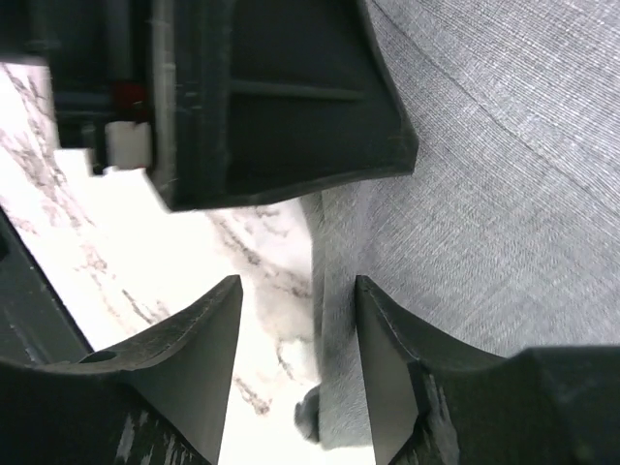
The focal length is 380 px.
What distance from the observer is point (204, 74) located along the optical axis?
0.07 meters

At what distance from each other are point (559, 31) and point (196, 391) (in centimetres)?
16.4

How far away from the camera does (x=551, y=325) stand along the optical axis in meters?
0.15

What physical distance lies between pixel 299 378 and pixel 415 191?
0.12m

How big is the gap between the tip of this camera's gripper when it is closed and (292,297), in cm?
5.6

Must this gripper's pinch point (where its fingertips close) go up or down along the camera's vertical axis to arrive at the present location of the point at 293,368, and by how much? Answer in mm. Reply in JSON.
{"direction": "down", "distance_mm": 56}

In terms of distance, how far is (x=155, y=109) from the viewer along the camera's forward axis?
0.07 m

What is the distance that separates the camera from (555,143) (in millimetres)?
140

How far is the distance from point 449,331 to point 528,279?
4.0cm

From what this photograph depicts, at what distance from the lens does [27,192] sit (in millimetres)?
275

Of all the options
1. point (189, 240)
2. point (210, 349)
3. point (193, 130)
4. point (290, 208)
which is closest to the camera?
point (193, 130)

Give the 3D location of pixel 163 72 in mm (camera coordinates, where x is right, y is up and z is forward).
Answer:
(-26, 28, 66)

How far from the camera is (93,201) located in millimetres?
248

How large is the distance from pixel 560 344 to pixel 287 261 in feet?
0.42

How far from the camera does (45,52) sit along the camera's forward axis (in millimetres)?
66

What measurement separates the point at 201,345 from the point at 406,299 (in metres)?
0.10

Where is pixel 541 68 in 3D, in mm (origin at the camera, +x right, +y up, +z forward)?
(83, 61, 137)

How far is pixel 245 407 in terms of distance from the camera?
236 millimetres

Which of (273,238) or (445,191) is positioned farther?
(273,238)

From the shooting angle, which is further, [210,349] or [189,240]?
[189,240]

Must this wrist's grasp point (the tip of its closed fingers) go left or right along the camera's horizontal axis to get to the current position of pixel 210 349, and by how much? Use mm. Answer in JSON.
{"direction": "left", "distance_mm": 22}

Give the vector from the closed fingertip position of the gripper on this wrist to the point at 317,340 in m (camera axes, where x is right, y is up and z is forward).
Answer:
(0.009, -0.036, 0.052)

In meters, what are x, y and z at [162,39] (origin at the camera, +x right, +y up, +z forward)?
(-0.025, 0.033, 0.064)

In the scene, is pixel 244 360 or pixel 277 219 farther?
pixel 244 360

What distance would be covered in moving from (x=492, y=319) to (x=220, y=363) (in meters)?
0.12

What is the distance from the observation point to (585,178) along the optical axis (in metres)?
0.14

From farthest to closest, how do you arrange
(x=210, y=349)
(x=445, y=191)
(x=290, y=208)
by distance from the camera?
1. (x=290, y=208)
2. (x=445, y=191)
3. (x=210, y=349)
